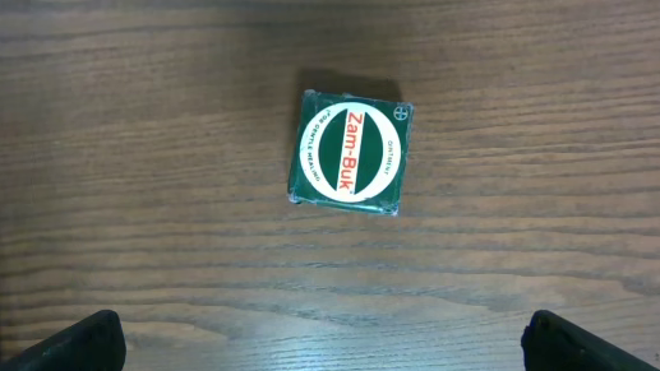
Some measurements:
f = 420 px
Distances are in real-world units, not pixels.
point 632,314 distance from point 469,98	162 millimetres
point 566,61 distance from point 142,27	266 millimetres
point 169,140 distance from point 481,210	199 millimetres
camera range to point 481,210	254 millimetres
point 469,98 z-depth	256 millimetres
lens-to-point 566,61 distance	255 millimetres
